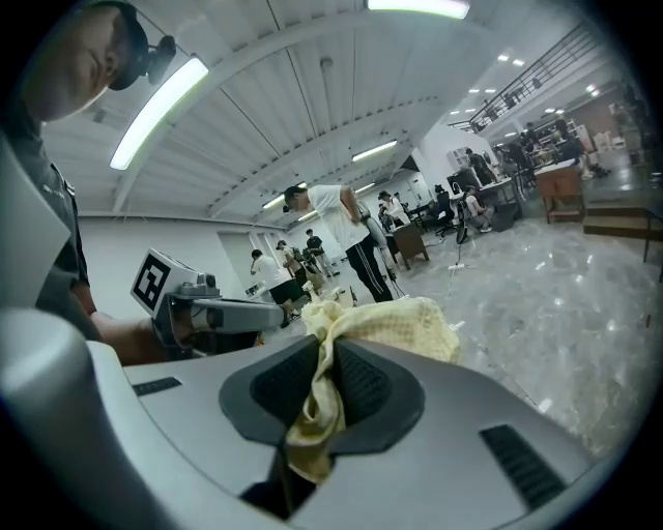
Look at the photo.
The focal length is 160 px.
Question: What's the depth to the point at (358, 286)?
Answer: 129.3 inches

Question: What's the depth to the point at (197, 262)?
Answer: 94.2 inches

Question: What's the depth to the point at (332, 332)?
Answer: 4.1 inches

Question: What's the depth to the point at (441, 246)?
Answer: 112.6 inches

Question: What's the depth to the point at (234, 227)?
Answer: 152.4 inches

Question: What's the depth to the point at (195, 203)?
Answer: 95.9 inches

